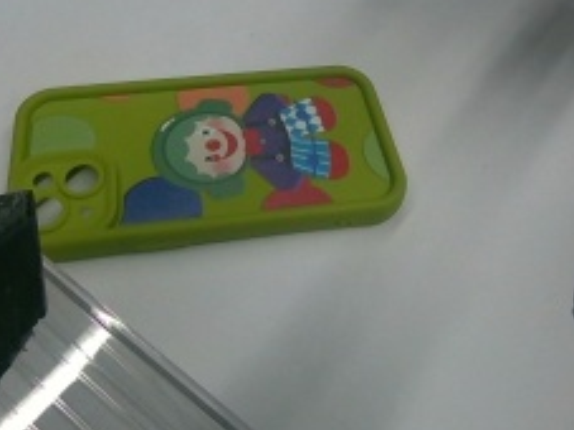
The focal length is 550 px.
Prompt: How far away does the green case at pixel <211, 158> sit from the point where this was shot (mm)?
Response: Approximately 216 millimetres.

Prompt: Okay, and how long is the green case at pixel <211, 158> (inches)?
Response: Probably 5.9 inches.

